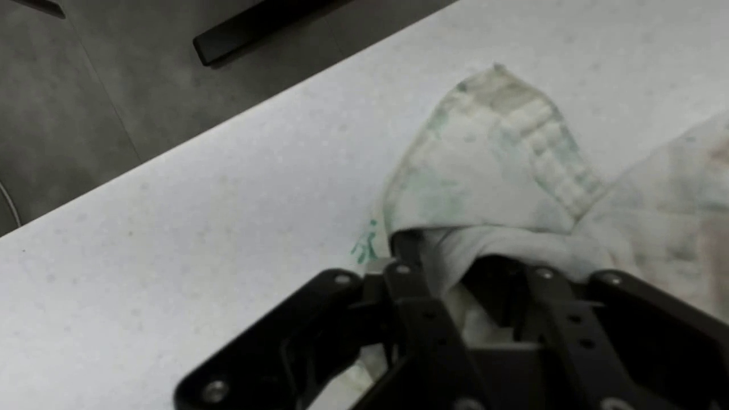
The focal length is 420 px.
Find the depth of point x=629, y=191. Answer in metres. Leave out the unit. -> 0.156
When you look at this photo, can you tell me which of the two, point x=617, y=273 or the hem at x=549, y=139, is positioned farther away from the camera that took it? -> hem at x=549, y=139
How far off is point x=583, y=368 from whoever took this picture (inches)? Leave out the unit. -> 3.1
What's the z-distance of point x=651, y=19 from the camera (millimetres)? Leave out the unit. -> 156
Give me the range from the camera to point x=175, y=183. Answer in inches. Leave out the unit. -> 7.3
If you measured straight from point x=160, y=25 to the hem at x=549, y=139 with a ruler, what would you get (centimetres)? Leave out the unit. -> 121.2
